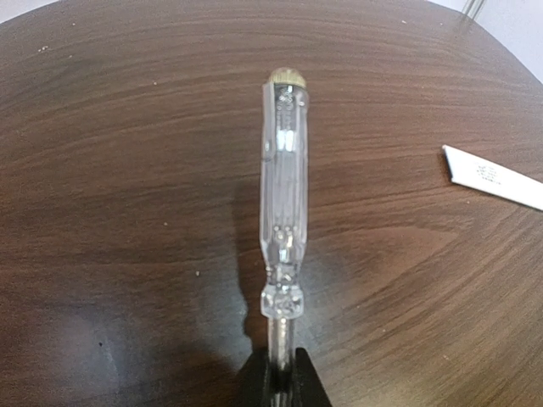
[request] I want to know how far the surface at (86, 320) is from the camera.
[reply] Close to 0.092 m.
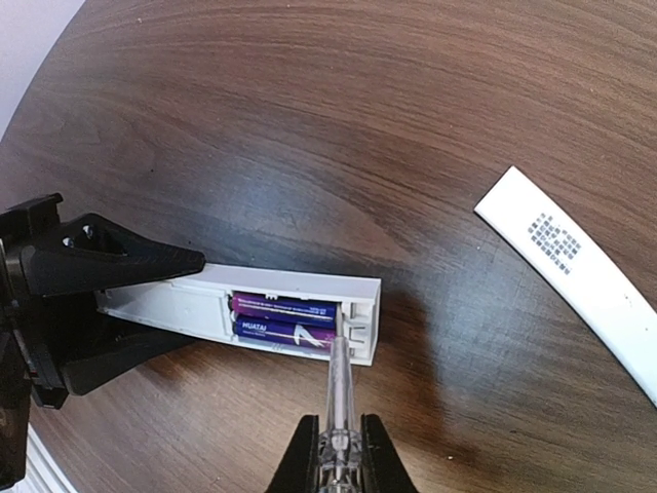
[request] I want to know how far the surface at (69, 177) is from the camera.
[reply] Close to 0.246 m.
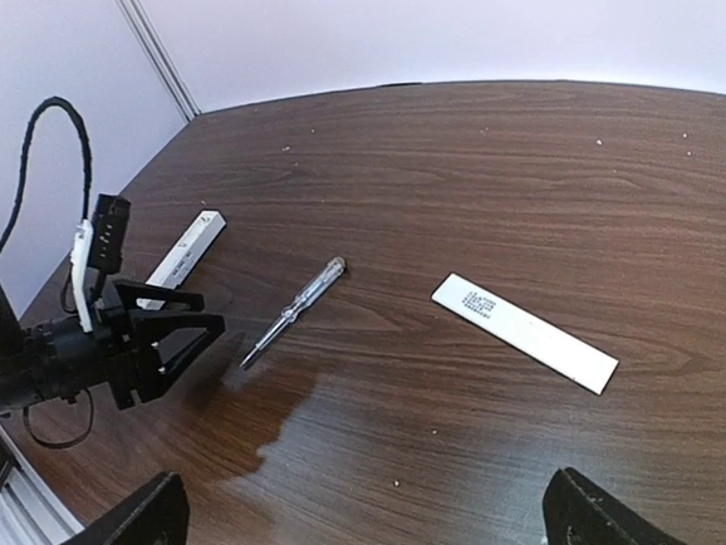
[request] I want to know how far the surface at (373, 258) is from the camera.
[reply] Close to 0.390 m.
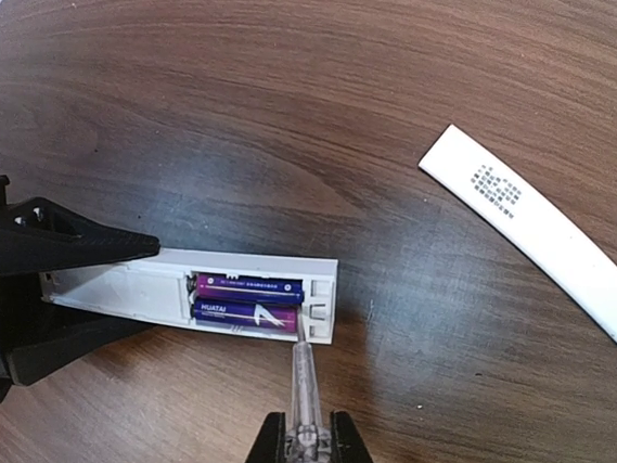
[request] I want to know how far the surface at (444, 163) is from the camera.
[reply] Close to 0.162 m.
